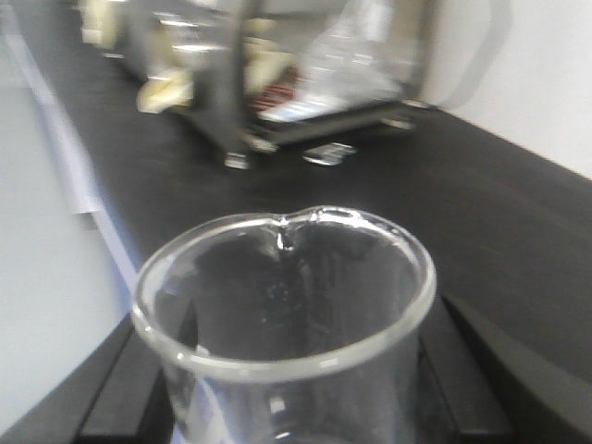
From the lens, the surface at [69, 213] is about 184.7 centimeters away.
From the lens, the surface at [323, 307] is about 12.5 centimeters away.
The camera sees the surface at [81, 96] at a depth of 92.9 centimeters.
